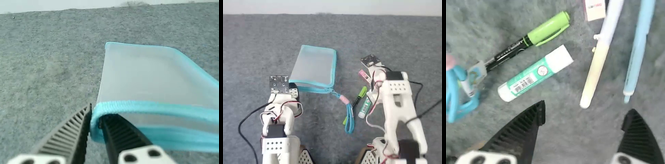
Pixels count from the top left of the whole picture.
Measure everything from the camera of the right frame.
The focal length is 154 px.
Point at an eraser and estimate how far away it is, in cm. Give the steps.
Pixel: (594, 6)
Edge pixels: (585, 10), (605, 9)
Span in pixels = sqrt((605 - 585)^2 + (10 - 9)^2) = 20 px
True span: about 1.7 cm
Depth = focal length * true span / span in pixels = 154 * 1.7 / 20 = 13.1 cm
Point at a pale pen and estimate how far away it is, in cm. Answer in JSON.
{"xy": [598, 61], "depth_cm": 15.9}
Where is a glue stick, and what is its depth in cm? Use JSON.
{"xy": [535, 74], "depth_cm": 15.1}
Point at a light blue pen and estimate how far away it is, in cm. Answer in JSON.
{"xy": [637, 47], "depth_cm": 15.6}
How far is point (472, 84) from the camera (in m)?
0.151
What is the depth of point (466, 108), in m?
0.169
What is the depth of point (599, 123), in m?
0.193
